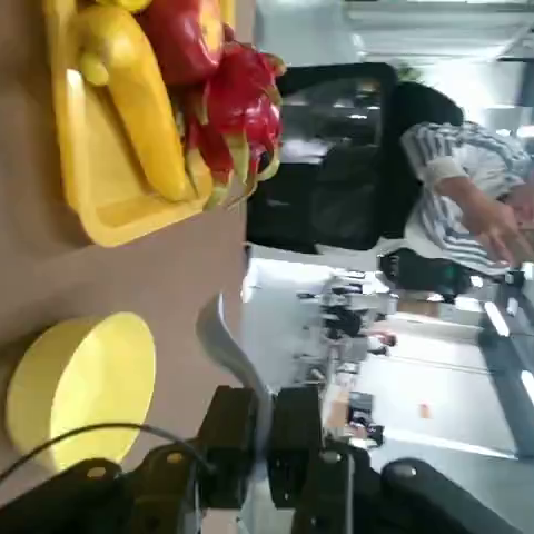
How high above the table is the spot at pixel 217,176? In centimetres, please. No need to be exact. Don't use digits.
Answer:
Six centimetres
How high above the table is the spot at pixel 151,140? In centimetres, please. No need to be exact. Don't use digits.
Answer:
Three centimetres
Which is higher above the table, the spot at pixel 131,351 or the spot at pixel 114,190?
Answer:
The spot at pixel 131,351
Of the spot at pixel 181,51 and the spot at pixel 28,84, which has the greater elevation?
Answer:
The spot at pixel 181,51
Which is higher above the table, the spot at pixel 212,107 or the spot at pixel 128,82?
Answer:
The spot at pixel 212,107
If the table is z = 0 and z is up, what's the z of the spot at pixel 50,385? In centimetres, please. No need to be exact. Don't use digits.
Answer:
Four centimetres
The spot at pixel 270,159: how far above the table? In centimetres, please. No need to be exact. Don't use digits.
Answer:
Eleven centimetres
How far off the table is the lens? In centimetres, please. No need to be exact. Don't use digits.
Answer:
Twenty-three centimetres
